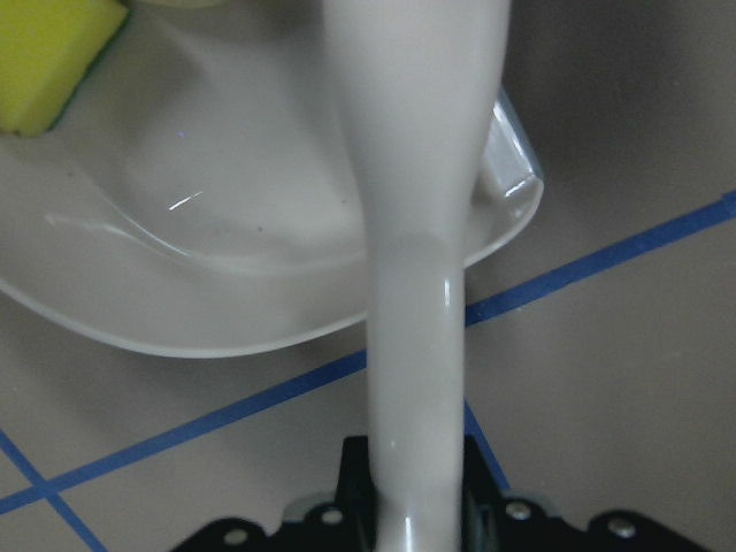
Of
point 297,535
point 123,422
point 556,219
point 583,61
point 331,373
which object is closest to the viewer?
point 297,535

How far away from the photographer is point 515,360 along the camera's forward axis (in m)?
0.25

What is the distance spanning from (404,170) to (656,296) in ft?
0.55

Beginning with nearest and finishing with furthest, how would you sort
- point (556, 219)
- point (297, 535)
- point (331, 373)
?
point (297, 535), point (556, 219), point (331, 373)

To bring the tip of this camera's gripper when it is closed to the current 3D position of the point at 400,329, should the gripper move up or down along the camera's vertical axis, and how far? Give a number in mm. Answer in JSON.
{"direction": "up", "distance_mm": 47}

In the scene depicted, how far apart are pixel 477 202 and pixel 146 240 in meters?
0.14

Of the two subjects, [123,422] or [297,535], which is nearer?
[297,535]

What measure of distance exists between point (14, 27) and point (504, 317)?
0.719 feet

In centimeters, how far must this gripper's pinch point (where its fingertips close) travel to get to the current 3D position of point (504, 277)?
10.7

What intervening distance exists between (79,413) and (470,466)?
0.23 metres

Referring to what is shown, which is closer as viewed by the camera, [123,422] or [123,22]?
[123,22]

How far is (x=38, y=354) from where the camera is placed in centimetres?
27.0

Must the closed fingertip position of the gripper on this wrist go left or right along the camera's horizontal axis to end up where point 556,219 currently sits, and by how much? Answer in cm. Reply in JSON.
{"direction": "right", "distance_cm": 6.6}

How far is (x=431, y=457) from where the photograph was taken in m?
0.12

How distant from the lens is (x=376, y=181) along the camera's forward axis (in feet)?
0.40

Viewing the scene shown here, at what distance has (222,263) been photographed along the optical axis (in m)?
0.24

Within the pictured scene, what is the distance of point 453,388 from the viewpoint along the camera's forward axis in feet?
0.41

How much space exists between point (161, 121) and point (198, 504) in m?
0.21

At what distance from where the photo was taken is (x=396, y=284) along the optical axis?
12.2 centimetres

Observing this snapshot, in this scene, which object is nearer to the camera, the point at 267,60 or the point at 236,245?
the point at 267,60

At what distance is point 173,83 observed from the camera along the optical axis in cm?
21.2

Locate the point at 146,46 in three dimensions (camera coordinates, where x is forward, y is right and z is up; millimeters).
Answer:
(208, -90, 89)

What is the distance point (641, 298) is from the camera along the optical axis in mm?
235

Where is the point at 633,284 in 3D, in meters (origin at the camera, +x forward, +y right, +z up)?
(0.233, 0.113, -0.005)

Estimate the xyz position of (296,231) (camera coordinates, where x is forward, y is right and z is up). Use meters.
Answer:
(0.231, -0.034, 0.018)

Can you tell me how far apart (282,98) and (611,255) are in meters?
0.15

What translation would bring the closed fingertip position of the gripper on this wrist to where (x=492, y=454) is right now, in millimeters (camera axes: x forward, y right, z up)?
(112, 49, -33)
